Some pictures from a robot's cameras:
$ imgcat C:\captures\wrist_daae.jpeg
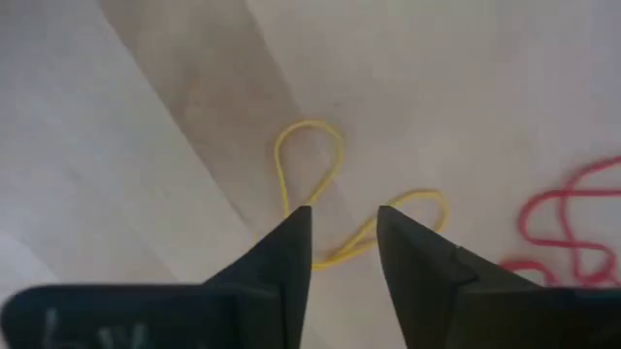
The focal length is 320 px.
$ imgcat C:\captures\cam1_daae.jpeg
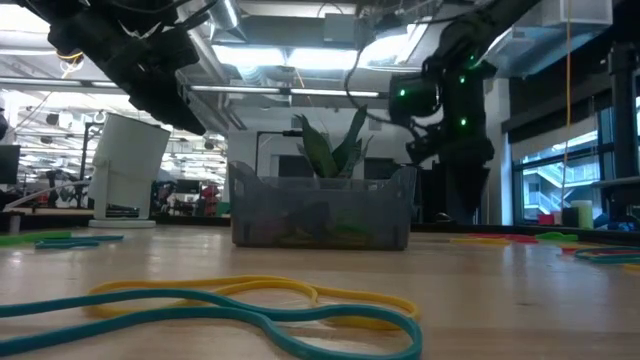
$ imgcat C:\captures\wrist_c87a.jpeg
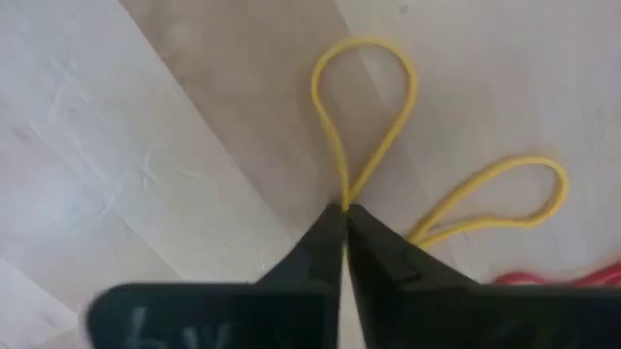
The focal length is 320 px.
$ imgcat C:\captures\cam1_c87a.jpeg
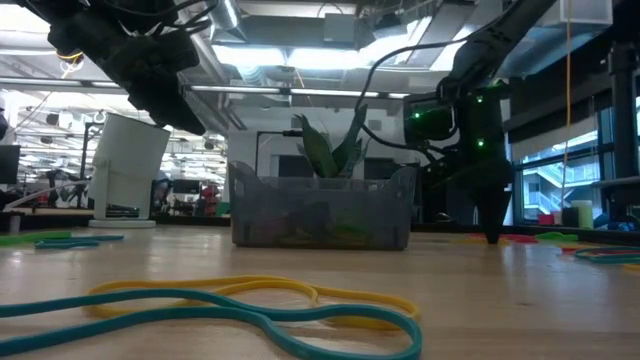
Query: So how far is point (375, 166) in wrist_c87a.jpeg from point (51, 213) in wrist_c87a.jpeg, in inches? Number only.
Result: 3.8
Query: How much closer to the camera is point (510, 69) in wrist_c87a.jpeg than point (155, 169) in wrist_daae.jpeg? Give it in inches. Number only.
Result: 2.1
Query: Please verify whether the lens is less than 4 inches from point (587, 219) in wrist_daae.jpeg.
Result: Nope.
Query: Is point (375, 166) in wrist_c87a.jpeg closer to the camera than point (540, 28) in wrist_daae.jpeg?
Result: Yep.
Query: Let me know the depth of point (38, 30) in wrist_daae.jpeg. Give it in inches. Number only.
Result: 4.4
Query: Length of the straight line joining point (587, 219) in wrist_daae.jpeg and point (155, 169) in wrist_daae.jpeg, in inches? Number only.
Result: 8.7
